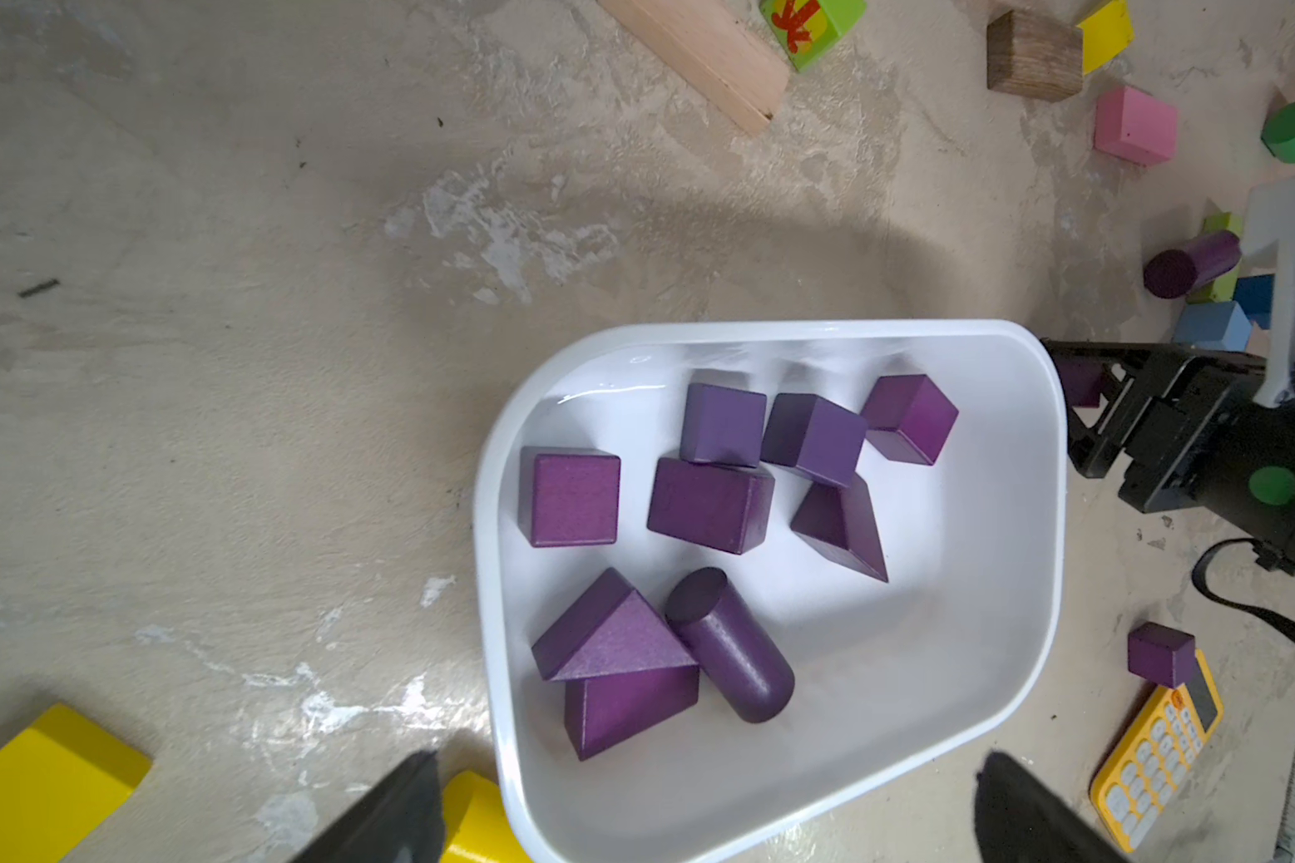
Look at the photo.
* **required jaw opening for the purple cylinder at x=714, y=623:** 2.7 cm
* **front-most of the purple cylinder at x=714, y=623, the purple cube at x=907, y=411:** the purple cylinder
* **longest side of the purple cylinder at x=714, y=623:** 6.4 cm
